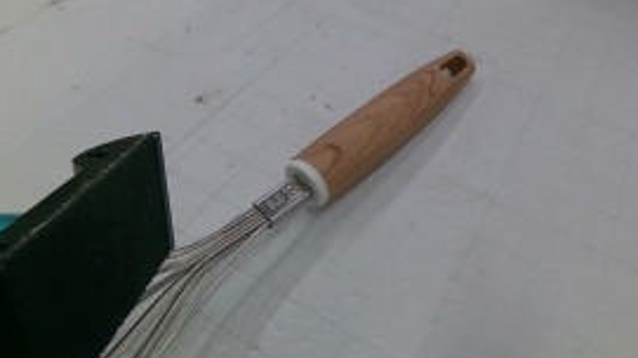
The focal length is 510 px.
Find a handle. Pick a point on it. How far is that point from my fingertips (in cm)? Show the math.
Where the fingertips would meet: pixel (406, 161), depth ≈ 11.4 cm
Handle: pixel (335, 161), depth ≈ 19.3 cm
Ahead = object depth − fingertip depth = 19.3 − 11.4 = 7.9 cm
Right of the fingertips ≈ -2.0 cm
Down from the fingertips ≈ 0.5 cm
Total distance = √(ahead² + right² + down²) = √(7.9² + (-2.0)² + 0.5²) = 8.2 cm
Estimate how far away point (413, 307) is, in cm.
17.6
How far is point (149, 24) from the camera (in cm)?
27.9
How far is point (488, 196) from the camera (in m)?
0.22
